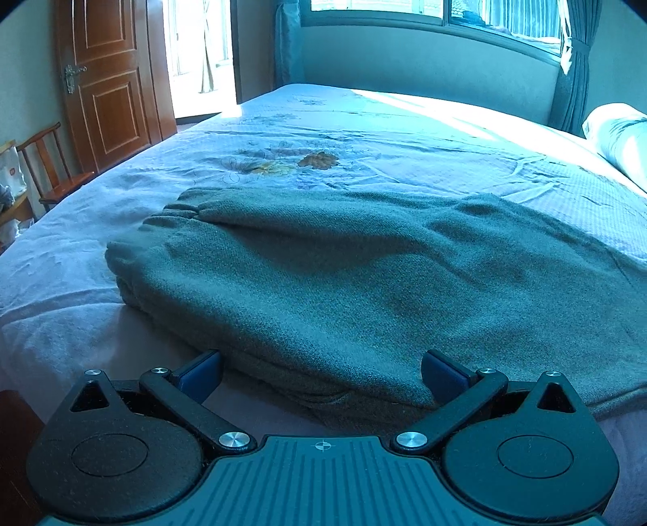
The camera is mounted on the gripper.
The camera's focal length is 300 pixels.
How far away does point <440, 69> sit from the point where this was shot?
1.270 m
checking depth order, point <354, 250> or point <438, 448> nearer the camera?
Point <438, 448>
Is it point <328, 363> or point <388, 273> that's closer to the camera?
Point <328, 363>
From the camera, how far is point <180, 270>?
0.176 m
